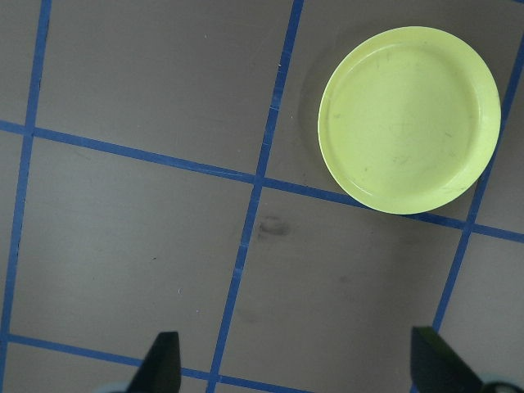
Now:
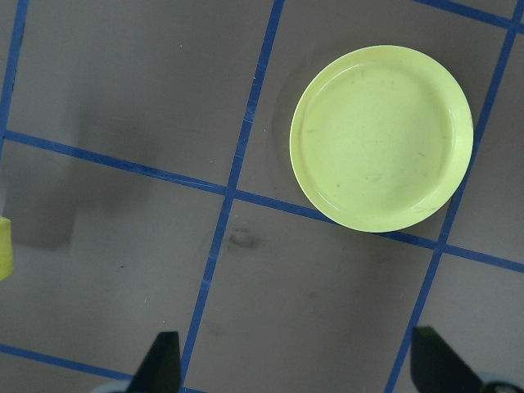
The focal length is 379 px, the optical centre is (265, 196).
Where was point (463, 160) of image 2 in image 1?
[491, 139]
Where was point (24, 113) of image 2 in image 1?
[53, 110]
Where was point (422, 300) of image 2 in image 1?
[451, 280]
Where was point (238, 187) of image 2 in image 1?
[267, 175]
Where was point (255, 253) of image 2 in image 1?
[286, 240]
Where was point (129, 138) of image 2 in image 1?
[157, 131]
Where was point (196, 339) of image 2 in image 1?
[229, 327]
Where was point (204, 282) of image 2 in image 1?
[236, 270]
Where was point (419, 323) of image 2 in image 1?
[449, 303]
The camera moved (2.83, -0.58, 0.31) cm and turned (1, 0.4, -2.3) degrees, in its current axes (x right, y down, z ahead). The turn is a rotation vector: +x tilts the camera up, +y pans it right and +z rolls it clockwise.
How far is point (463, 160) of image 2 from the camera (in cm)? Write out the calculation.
Match in image 1: (491, 139)
Lens distortion: small
With the camera's turn undone = (491, 139) rotated by (-1, -0.4, 2.3) degrees = (489, 155)
Parallax in x = 489 − 463 = 26 px
Pixels from centre = 489 − 265 = 224 px
Depth = (focal length × move right − pixels from centre × move ahead) / parallax = (379 × 2.83 − 224 × 0.31) / 26 = (1072.57 − 69.44) / 26 = 1003.13 / 26 = 38.6 cm
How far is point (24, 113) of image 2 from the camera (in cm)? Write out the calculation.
Match in image 1: (53, 110)
Lens distortion: small
With the camera's turn undone = (53, 110) rotated by (-1, -0.4, 2.3) degrees = (54, 108)
Parallax in x = 54 − 24 = 30 px
Pixels from centre = 54 − 265 = -211 px
Depth = (focal length × move right − pixels from centre × move ahead) / parallax = (379 × 2.83 − (-211) × 0.31) / 30 = (1072.57 − (-65.41)) / 30 = 1137.98 / 30 = 37.9 cm
